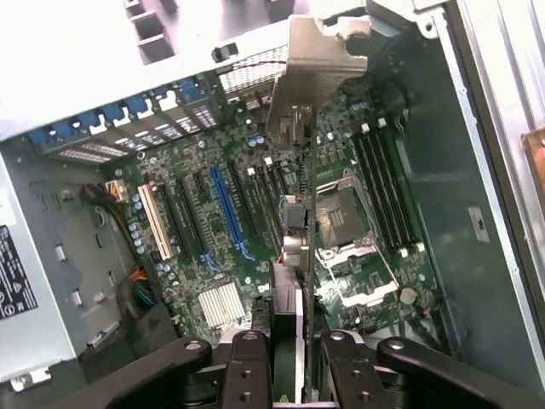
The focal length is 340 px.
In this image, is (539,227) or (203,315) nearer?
(203,315)

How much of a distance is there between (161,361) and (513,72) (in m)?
0.505

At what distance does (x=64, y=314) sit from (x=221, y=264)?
17.2cm

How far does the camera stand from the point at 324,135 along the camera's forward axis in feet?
1.258

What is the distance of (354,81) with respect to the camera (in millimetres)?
382

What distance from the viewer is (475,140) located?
0.240 meters

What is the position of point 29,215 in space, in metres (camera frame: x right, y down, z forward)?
(-0.178, 0.005, 0.243)

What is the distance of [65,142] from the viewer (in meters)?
0.271

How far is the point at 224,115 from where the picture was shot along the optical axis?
0.356 meters

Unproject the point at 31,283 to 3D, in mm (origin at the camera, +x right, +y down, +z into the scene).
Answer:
(-173, 54, 238)

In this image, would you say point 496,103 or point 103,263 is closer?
point 103,263

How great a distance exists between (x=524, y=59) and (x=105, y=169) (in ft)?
1.721

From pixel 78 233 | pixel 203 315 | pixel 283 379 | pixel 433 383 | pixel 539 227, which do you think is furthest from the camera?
pixel 539 227

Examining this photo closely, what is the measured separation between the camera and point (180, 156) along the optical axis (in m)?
0.382

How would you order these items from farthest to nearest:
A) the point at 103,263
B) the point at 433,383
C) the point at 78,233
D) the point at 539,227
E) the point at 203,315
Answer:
1. the point at 539,227
2. the point at 203,315
3. the point at 103,263
4. the point at 78,233
5. the point at 433,383

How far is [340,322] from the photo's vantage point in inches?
15.39

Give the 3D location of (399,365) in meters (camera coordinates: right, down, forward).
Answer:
(0.036, 0.044, 0.094)

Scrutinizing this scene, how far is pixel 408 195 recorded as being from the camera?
0.390 metres

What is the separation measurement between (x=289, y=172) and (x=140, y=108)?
0.177m

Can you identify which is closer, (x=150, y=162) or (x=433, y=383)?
(x=433, y=383)

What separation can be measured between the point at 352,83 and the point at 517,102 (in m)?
0.214

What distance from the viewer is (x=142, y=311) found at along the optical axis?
332 mm

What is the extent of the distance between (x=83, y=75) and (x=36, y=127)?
19.5 cm
